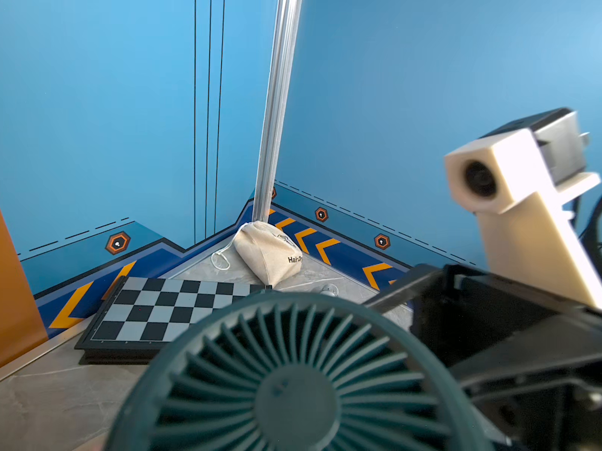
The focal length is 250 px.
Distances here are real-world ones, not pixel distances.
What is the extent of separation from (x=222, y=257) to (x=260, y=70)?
1.564 ft

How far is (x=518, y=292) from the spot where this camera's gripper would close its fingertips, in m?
0.115

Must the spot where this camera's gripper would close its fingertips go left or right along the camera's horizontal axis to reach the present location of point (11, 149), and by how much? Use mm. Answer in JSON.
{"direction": "left", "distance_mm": 373}

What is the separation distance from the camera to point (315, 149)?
74.5cm

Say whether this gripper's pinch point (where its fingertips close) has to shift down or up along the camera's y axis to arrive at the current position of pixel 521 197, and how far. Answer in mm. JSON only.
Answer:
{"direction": "up", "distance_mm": 61}

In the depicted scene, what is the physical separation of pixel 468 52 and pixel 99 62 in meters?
0.668

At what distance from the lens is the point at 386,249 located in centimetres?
73.6

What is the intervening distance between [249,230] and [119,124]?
36.4 centimetres

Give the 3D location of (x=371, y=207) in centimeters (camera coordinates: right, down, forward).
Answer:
(19.9, -4.8, 71.7)

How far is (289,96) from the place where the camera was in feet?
2.396

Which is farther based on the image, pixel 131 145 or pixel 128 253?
pixel 128 253

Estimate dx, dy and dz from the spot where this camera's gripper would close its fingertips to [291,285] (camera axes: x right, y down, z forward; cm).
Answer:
(-2.3, 9.6, 56.4)

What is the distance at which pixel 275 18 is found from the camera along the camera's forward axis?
0.630 m

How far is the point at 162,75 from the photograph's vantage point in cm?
44.8

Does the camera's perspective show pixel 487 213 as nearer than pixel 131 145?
Yes

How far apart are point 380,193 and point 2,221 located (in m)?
0.722

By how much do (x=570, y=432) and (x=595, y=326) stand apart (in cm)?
3.7

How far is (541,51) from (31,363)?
1.003 metres

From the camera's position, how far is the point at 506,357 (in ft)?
0.310

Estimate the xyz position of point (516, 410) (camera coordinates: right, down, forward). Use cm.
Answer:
(7.8, 6.2, 9.3)

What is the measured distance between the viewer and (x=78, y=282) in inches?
17.85

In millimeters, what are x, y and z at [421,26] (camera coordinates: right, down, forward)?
(259, -400, 541)

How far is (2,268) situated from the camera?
1.158 ft

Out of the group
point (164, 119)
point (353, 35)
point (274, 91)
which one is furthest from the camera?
point (274, 91)

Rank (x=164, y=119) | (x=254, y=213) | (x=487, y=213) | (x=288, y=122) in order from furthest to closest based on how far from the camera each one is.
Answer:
(x=254, y=213) → (x=288, y=122) → (x=164, y=119) → (x=487, y=213)

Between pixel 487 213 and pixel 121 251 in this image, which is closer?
pixel 487 213

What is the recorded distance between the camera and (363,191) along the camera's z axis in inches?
28.12
